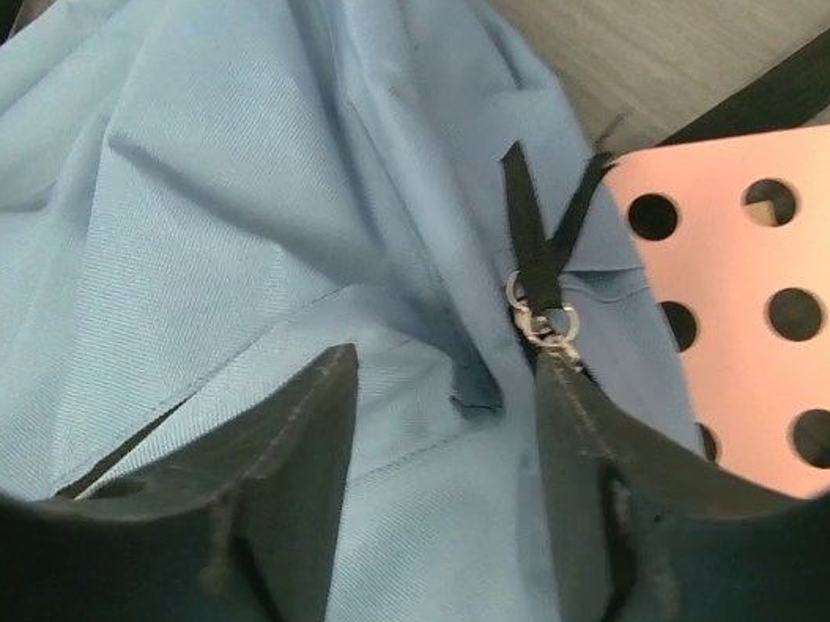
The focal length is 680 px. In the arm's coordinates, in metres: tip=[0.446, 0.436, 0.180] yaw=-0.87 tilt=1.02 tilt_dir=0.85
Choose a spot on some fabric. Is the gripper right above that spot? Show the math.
Fabric: at (178, 257)
Where the gripper would land: (470, 368)
Gap right in the image ~ -0.081 m
Gap up in the image ~ 0.030 m
Image right, in the arm's axes = (cos(yaw), sin(yaw)) = (cos(-0.87), sin(-0.87)) = (0.645, -0.764)
Image up, in the arm's axes = (-sin(yaw), cos(yaw)) = (0.764, 0.645)
Move = gap right * image right + gap up * image up = -0.081 * (0.645, -0.764) + 0.030 * (0.764, 0.645) = (-0.029, 0.081) m
Goal = tip + move = (0.446, 0.436) + (-0.029, 0.081) = (0.417, 0.517) m
Distance to move = sqrt((-0.029)**2 + 0.081**2) = 0.086 m
Lined up (within 0.02 m)? 0.086 >= 0.02, so no
